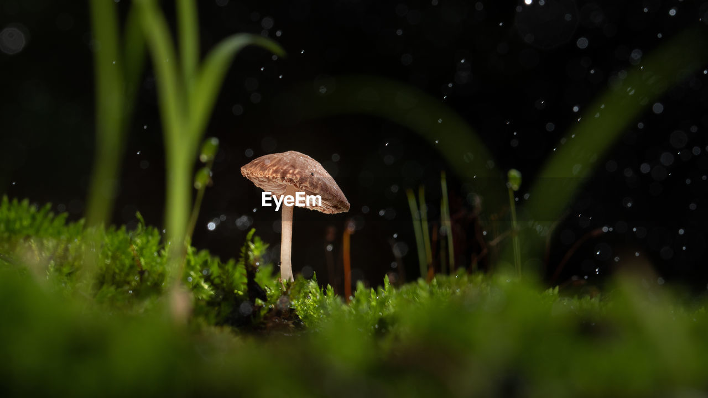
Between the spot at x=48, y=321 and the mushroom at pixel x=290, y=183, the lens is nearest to the spot at x=48, y=321.
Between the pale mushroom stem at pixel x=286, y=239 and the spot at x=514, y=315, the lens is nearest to the spot at x=514, y=315.
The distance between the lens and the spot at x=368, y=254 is 15.0 cm.
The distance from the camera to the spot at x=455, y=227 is 13.6 cm.
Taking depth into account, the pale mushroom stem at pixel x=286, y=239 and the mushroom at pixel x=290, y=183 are 1.4 cm apart.
